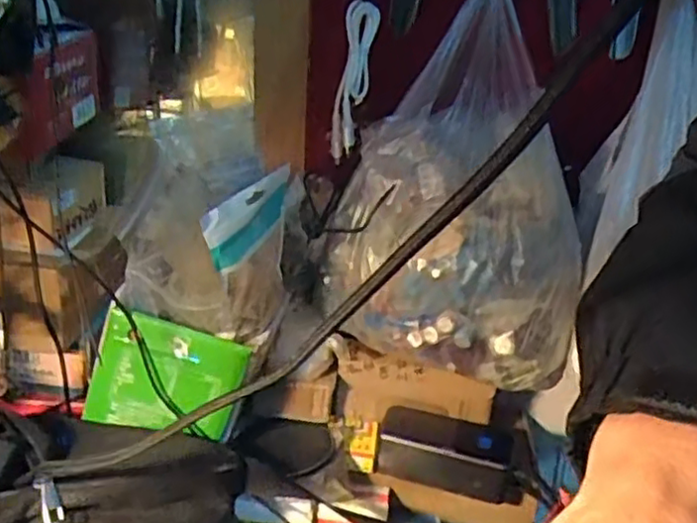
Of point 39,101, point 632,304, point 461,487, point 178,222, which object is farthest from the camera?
point 461,487

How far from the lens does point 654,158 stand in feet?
1.867

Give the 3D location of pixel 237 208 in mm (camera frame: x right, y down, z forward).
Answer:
(-87, -41, 539)

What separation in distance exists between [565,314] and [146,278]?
0.350 meters

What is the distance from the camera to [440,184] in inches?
22.40

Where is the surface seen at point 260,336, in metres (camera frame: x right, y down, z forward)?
(-0.076, 0.065, 0.601)

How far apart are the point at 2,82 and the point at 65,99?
0.168 m

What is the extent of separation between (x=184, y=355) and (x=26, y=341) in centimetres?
17.6

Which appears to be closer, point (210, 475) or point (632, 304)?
point (632, 304)

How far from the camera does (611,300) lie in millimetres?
304

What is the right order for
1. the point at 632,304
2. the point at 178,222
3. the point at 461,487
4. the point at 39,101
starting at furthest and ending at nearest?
1. the point at 461,487
2. the point at 39,101
3. the point at 178,222
4. the point at 632,304

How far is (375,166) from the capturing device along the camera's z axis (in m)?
0.585

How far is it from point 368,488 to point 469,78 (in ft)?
1.340

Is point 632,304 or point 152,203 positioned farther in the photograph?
point 152,203

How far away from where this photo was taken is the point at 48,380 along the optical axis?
69.7 cm

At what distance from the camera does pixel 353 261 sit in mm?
609

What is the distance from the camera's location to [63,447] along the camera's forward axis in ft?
1.826

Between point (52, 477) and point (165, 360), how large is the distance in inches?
4.87

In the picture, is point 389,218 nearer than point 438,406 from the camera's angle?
Yes

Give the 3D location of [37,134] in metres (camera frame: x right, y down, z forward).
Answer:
(-0.294, -0.120, 0.647)

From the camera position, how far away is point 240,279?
1.806 ft

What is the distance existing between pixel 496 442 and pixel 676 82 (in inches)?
14.32

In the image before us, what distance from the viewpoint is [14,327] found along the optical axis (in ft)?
2.103
